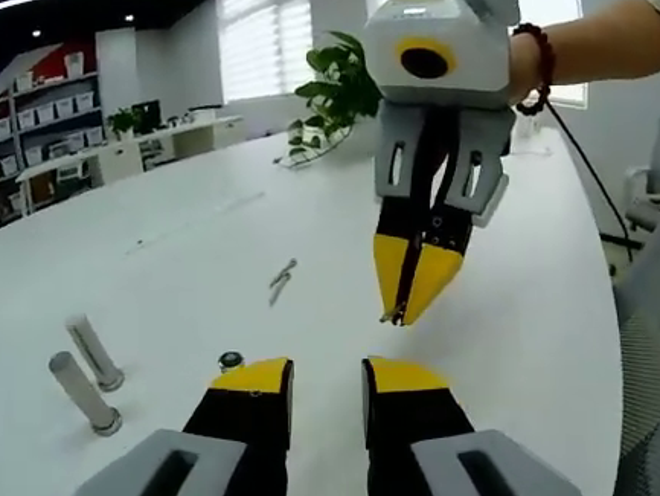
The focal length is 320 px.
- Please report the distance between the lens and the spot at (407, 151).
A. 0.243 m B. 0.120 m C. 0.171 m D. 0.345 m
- C
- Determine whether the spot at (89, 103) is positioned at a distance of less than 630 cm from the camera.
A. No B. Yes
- B
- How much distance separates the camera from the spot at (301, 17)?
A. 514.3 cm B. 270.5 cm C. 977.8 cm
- B
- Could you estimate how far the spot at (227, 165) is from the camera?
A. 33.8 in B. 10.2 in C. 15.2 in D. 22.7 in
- A
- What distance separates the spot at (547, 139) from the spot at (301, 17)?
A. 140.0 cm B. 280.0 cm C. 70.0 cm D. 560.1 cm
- B
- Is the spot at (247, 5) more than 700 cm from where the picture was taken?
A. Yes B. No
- B
